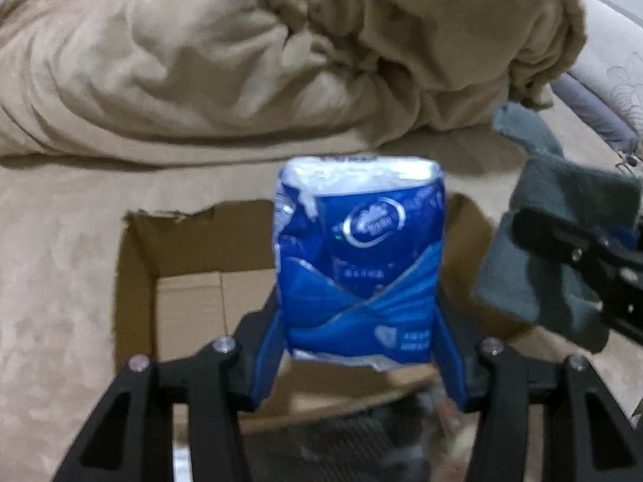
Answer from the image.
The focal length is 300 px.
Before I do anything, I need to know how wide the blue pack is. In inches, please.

2.1 inches

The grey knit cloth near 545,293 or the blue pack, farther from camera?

The grey knit cloth

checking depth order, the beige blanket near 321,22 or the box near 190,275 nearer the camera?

The box

